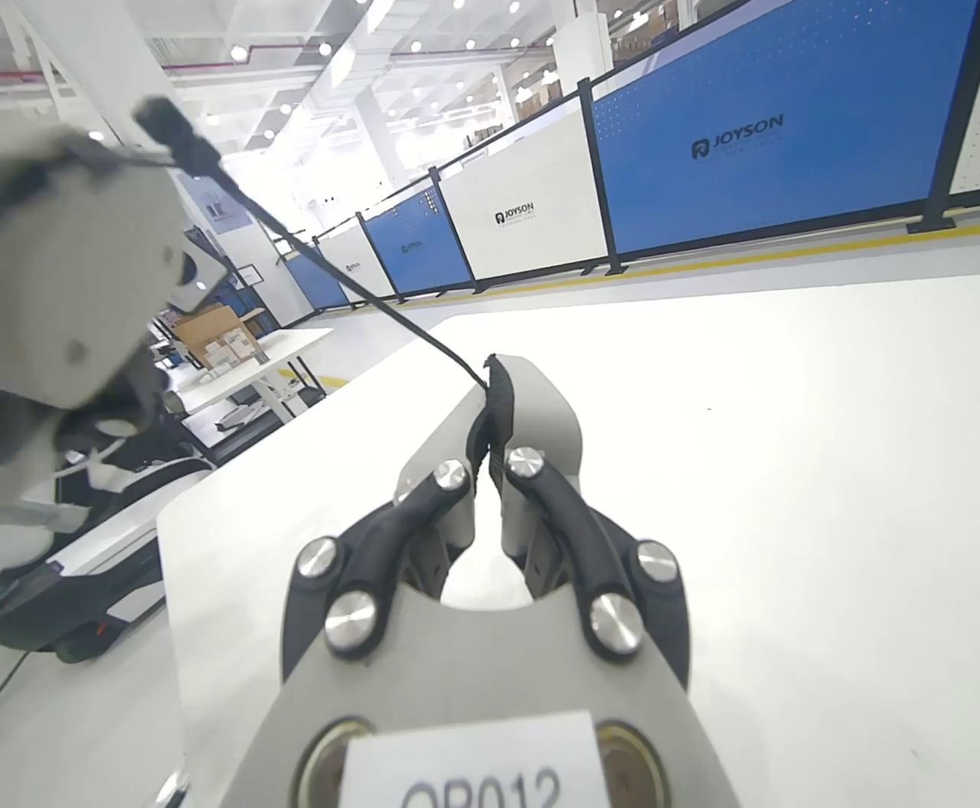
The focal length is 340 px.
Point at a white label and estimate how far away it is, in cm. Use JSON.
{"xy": [542, 761], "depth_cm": 4.4}
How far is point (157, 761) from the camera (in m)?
0.863
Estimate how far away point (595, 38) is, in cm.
348.8
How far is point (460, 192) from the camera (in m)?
2.301
